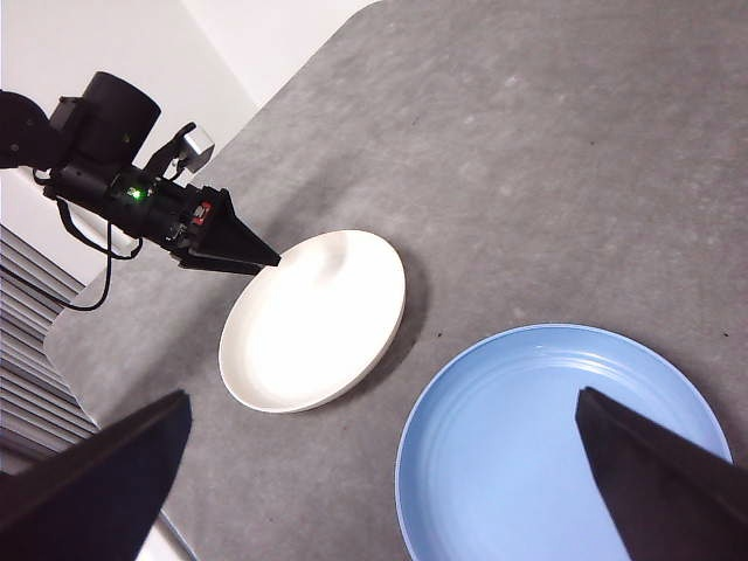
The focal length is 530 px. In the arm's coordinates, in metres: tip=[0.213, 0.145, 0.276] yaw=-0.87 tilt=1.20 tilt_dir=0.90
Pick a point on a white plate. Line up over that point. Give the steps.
White plate: pixel (316, 320)
Where the gripper would land: below the picture
Gap right in the picture ≈ -0.184 m
Gap up in the picture ≈ 0.263 m
Picture right, in the arm's axes = (cos(yaw), sin(yaw)) = (cos(-0.87), sin(-0.87)) = (0.645, -0.764)
Picture up, in the arm's axes = (-sin(yaw), cos(yaw)) = (0.764, 0.645)
Move = gap right · picture right + gap up · picture up = -0.184 · (0.645, -0.764) + 0.263 · (0.764, 0.645) = (0.082, 0.310) m
New position = tip + move = (0.213, 0.145) + (0.082, 0.310) = (0.295, 0.455) m
Length of the move = √(0.082² + 0.310²) = 0.321 m
Already lined up (within 0.02 m)? 0.321 ≥ 0.02, so no
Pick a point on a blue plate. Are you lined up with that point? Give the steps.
Blue plate: pixel (494, 484)
Where the gripper would land: below the picture
Gap right in the picture ≈ -0.038 m
Gap up in the picture ≈ 0.083 m
Picture right, in the arm's axes = (cos(yaw), sin(yaw)) = (cos(-0.87), sin(-0.87)) = (0.645, -0.764)
Picture up, in the arm's axes = (-sin(yaw), cos(yaw)) = (0.764, 0.645)
Move = gap right · picture right + gap up · picture up = -0.038 · (0.645, -0.764) + 0.083 · (0.764, 0.645) = (0.039, 0.083) m
New position = tip + move = (0.213, 0.145) + (0.039, 0.083) = (0.252, 0.228) m
Length of the move = √(0.039² + 0.083²) = 0.092 m
Lined up (within 0.02 m)? 0.092 ≥ 0.02, so no
